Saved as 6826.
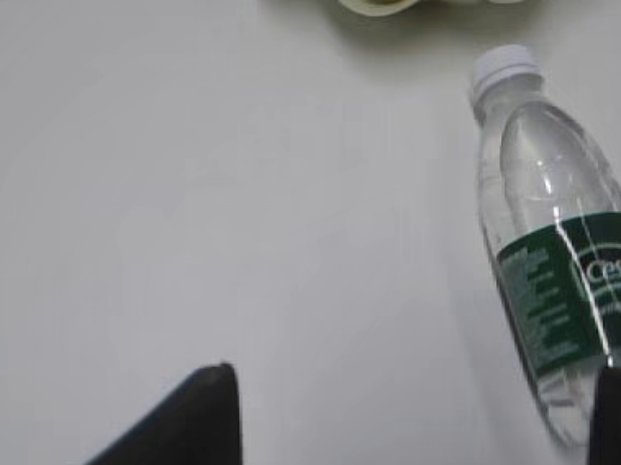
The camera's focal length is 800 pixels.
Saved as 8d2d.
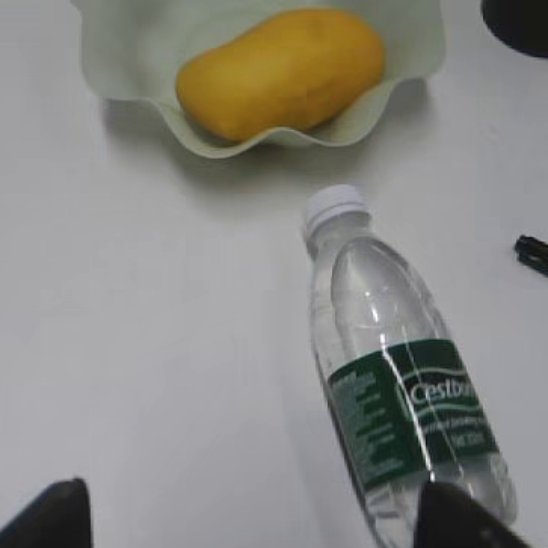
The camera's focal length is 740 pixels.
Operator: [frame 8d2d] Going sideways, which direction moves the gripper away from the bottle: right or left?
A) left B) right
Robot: A
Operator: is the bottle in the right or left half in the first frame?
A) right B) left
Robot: A
